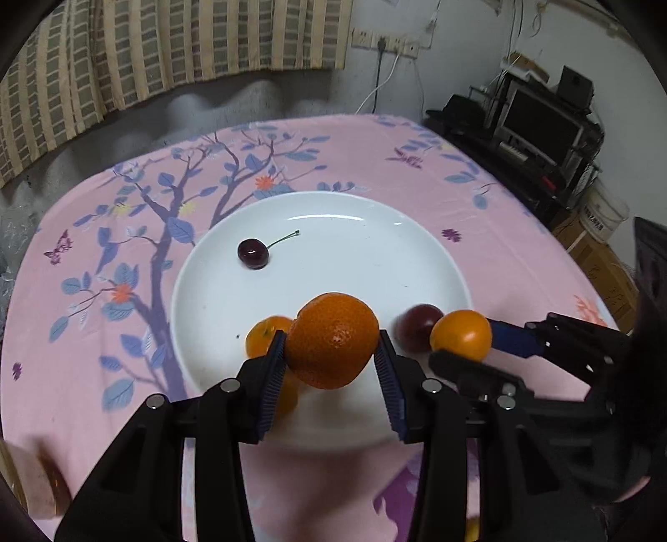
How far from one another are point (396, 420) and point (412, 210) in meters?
0.296

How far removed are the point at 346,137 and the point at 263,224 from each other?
0.963 feet

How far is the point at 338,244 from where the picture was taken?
267mm

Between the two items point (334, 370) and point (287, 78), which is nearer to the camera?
point (334, 370)

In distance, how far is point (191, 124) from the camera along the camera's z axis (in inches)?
26.65

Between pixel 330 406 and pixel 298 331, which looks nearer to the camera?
pixel 298 331

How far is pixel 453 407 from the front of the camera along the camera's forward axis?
65 mm

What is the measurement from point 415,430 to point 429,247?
212 millimetres

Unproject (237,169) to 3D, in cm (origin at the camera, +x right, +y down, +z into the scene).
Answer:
(-13.3, -15.1, 33.3)

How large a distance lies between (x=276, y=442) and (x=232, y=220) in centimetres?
20.5

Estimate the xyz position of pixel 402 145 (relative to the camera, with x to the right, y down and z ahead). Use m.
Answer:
(0.145, -0.256, 0.450)

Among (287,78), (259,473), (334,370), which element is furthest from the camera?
(287,78)

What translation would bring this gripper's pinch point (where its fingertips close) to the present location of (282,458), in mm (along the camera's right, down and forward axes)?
(-33, 94, 13)

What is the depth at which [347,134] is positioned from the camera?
1.473 ft

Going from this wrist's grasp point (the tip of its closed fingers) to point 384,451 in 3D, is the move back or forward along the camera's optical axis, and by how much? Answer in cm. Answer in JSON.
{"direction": "forward", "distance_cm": 2.1}

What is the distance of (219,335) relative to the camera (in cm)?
19.1

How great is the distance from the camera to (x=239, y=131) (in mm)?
408

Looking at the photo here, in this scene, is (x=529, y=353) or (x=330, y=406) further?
(x=330, y=406)

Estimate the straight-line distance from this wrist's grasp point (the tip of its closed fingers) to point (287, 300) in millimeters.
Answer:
100

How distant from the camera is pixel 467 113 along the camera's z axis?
0.833m

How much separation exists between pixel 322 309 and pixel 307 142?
1.301 feet

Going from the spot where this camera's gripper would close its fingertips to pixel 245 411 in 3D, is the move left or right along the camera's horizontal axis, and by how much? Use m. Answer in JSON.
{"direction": "left", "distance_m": 0.026}

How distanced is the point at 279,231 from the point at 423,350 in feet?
0.596

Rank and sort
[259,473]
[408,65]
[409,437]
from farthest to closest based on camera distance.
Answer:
1. [408,65]
2. [259,473]
3. [409,437]

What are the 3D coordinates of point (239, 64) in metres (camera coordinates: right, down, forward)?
(-0.282, -0.652, 0.559)

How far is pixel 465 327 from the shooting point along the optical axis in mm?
122

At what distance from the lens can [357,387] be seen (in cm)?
17.8
